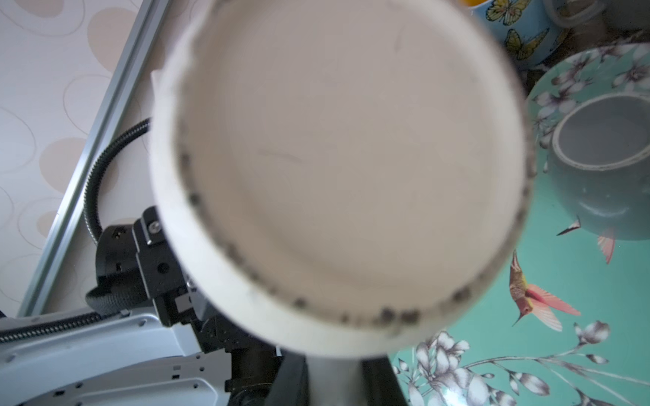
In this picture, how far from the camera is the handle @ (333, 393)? 2.5 in.
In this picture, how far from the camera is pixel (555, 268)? 8.9 in.
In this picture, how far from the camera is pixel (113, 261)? 7.8 in.
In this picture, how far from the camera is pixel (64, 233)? 18.4 in.
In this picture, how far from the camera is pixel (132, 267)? 7.9 in.
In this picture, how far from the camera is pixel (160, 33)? 18.0 in.
